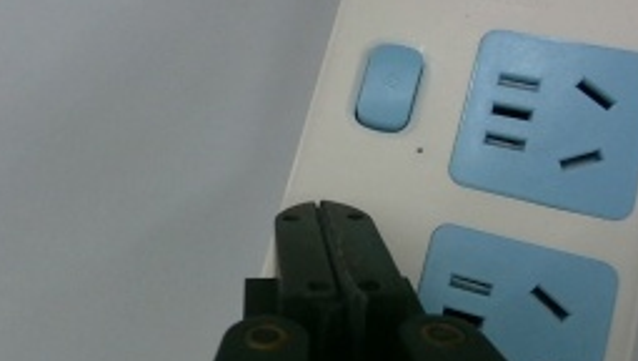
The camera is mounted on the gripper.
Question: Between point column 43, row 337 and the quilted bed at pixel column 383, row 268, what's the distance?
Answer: I can't answer that: there isn't a quilted bed in the photo.

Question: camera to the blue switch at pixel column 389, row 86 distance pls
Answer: It's roughly 11.7 cm from the lens.

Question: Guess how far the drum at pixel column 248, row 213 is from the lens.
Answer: I can't tell, because I don't see any drum.

